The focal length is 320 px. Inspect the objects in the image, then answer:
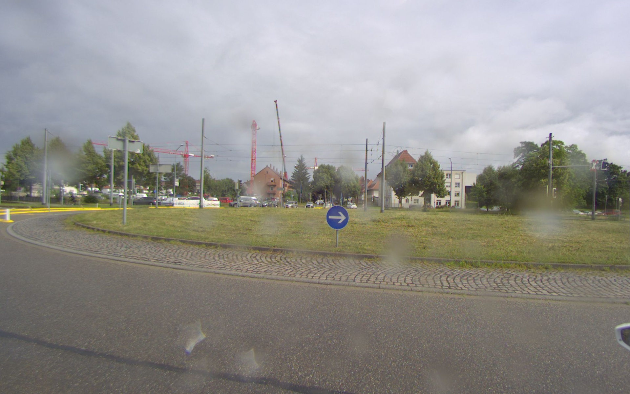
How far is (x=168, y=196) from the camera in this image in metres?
53.4

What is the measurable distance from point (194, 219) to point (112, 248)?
6.35m

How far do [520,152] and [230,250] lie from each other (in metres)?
67.4

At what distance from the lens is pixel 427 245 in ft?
26.3

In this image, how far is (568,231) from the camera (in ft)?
41.0

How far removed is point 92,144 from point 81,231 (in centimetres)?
6758

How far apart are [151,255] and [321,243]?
152 inches

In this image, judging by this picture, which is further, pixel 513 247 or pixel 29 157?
pixel 29 157

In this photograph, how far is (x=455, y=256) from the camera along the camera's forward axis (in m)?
7.01

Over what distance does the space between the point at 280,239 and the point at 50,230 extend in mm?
8150

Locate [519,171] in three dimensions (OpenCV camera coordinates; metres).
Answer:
(38.24, -5.07, 61.09)

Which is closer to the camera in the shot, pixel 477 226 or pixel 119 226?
pixel 119 226

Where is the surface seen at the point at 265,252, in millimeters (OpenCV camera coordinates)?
(-1215, 1180, 7505)

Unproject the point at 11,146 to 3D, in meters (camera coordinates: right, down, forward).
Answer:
(-66.04, -10.99, 69.87)

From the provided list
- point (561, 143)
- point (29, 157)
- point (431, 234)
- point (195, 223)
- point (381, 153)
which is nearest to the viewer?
point (431, 234)

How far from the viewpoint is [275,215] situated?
16.4 metres

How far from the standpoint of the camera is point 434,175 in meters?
64.9

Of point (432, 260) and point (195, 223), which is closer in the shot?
point (432, 260)

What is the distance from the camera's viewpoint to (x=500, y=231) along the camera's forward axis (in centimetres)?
1180

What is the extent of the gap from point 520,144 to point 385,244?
6569 cm

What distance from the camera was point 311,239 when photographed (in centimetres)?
843

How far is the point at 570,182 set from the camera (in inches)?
2537

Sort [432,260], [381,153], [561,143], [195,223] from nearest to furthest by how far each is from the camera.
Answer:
[432,260] < [195,223] < [381,153] < [561,143]
